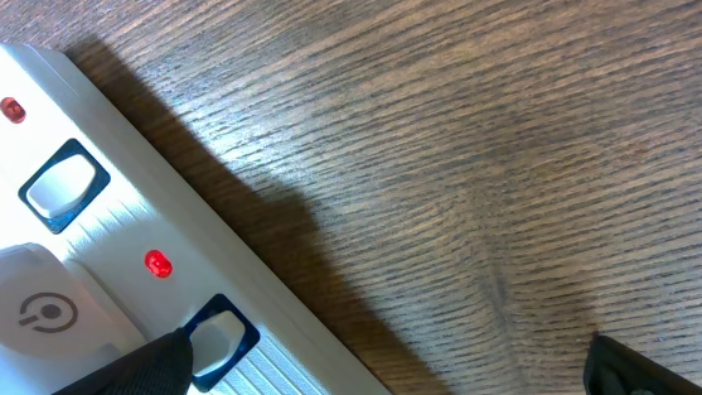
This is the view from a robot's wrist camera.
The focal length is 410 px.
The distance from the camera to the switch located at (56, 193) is 10.8cm.
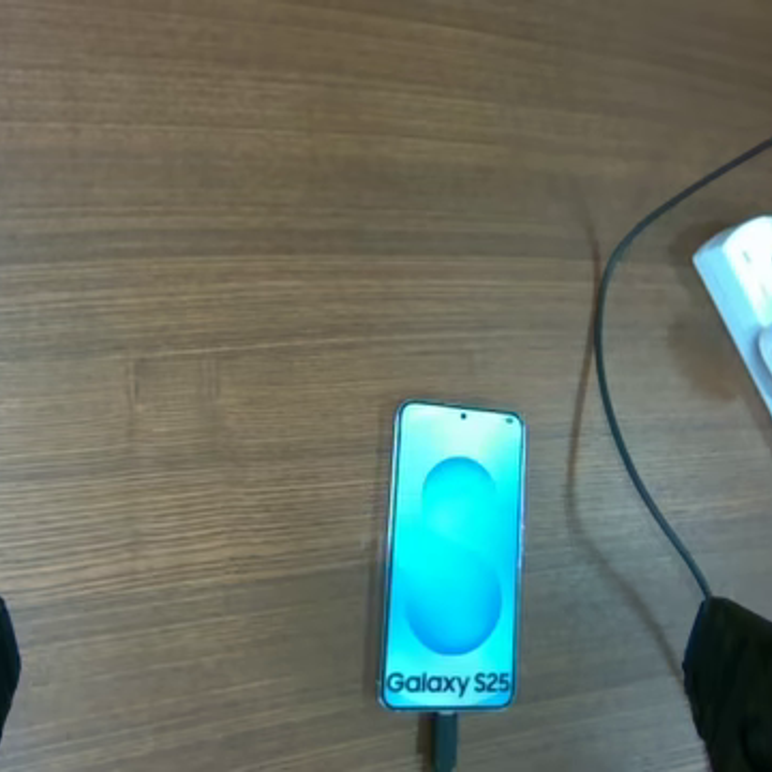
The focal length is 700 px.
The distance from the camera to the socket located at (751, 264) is 40.9cm.
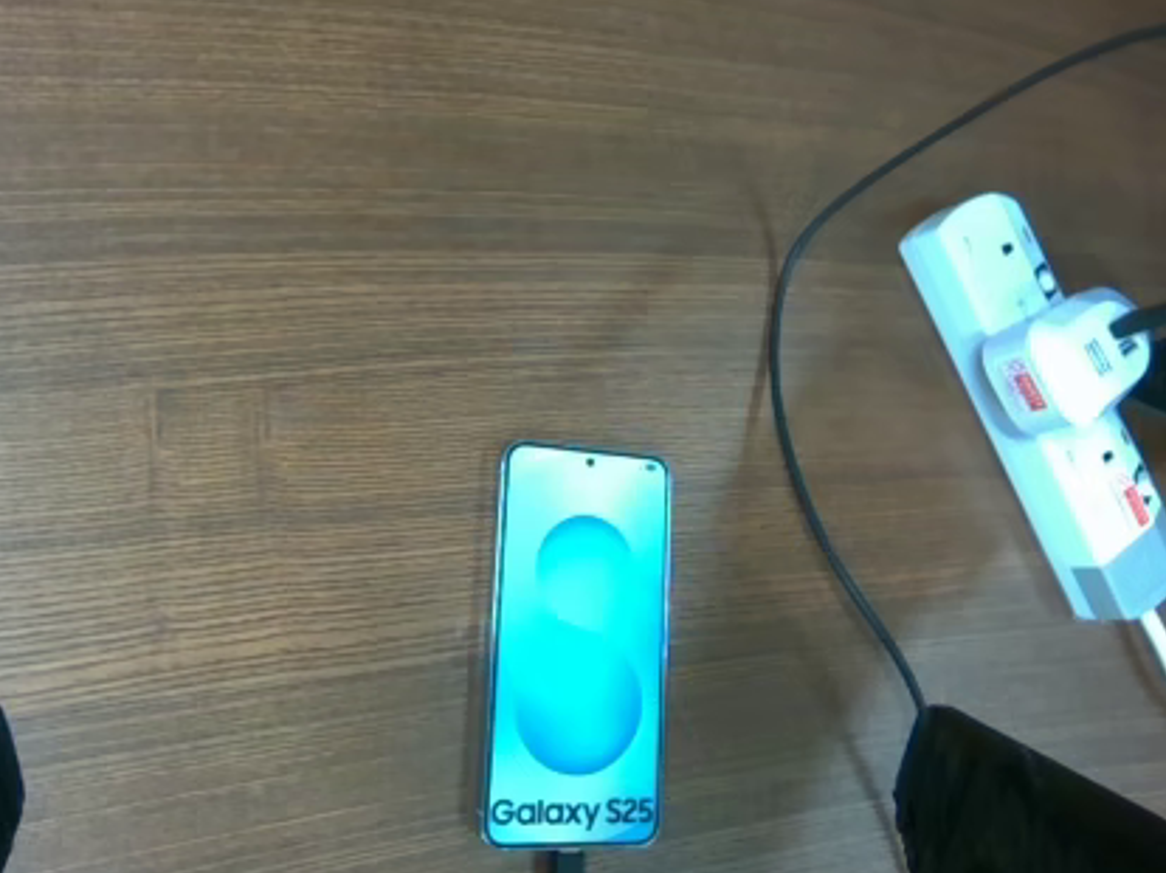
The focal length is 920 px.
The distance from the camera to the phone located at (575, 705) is 33.7cm.
